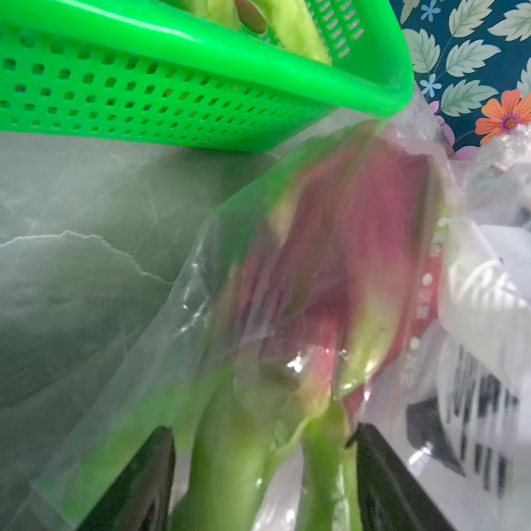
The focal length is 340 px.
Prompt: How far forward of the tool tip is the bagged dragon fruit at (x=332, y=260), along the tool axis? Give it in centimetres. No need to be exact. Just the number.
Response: 4

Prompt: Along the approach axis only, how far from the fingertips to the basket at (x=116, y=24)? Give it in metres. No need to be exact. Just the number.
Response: 0.04

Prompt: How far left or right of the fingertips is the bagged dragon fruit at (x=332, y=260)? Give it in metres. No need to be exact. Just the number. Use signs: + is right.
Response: 0.02

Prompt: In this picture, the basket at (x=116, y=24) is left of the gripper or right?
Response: left

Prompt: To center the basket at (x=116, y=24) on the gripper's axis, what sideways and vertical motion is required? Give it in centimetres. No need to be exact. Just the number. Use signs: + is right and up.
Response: -4, 10

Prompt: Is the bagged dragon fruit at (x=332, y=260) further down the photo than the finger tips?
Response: no

